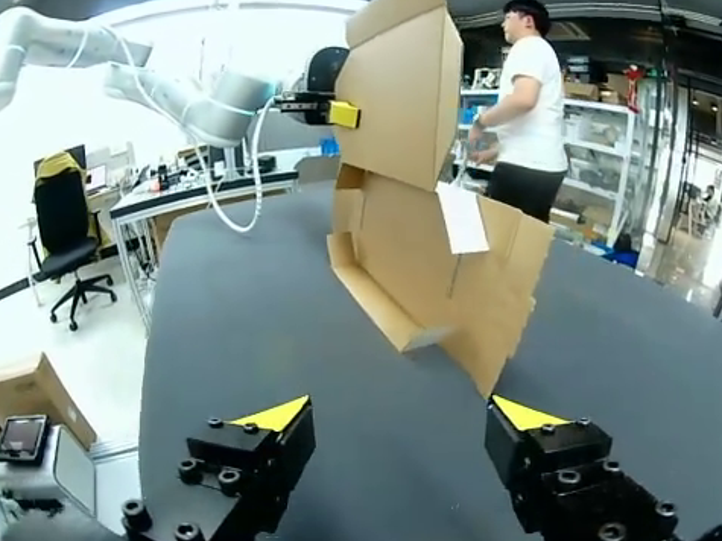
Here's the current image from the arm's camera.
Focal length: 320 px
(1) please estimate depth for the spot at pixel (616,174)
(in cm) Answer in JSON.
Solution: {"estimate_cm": 197.0}
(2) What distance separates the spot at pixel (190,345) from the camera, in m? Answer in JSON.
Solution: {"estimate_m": 0.275}
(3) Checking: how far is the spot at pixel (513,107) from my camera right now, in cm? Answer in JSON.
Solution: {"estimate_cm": 106.0}
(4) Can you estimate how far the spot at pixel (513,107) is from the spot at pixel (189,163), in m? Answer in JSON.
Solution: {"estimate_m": 2.121}
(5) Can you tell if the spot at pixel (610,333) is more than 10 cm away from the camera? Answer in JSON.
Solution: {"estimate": true}
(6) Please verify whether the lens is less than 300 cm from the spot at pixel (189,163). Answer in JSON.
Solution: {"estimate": true}
